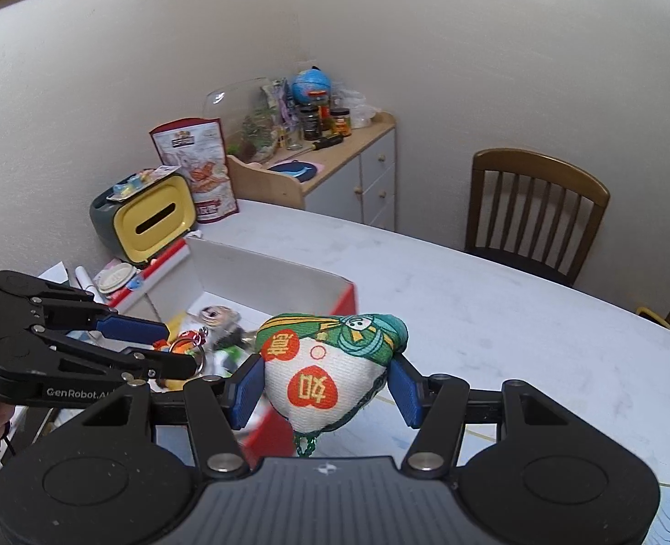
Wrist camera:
If I'm looking through this camera, how far away is the red snack bag near (197, 166) (centimeters)? Answer in JSON.
Answer:
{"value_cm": 63.1}
If I'm looking through this camera, how far away is the stuffed cloth pouch near (329, 368) (centimeters)? Answer in JSON.
Answer:
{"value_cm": 12.5}
If I'm looking through this camera, how far away is the yellow bin near (155, 221) (centimeters)? Answer in JSON.
Answer:
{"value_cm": 59.0}
If I'm looking through this camera, how far away is the surface at (611, 257) (centimeters)? Answer in JSON.
Answer:
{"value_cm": 93.6}
If I'm looking through this camera, how far away is the surface at (600, 149) (centimeters)? Answer in JSON.
Answer:
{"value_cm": 77.7}
